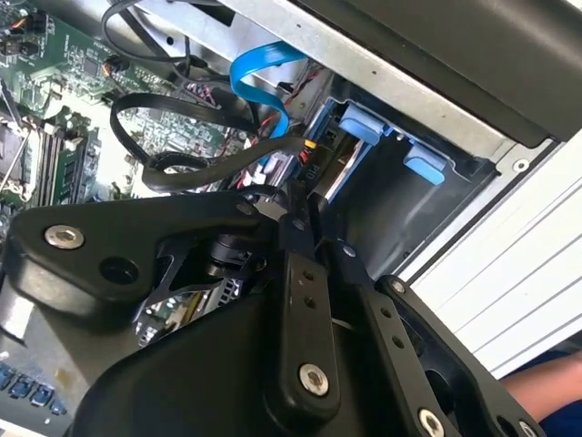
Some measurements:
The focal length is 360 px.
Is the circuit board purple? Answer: No, it's green.
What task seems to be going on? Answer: A gripper is being used to work on the parts inside a computer.
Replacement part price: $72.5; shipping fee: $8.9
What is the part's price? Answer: The replacement part costs $72.5.
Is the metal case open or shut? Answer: Open.
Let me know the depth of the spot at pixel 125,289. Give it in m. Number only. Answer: 0.068
